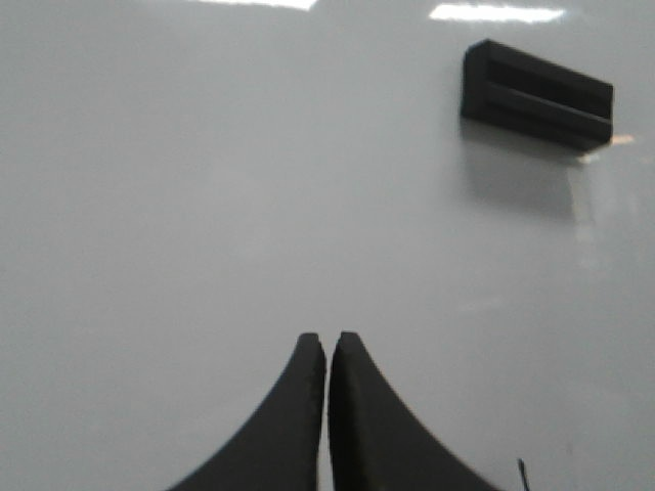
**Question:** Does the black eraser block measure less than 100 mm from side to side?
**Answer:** yes

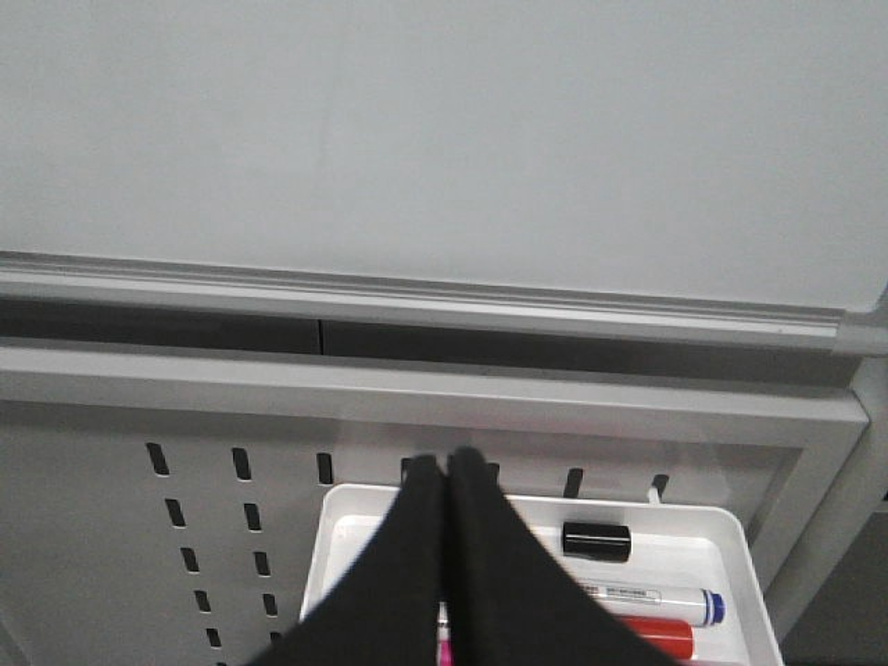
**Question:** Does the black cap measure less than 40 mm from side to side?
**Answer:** yes

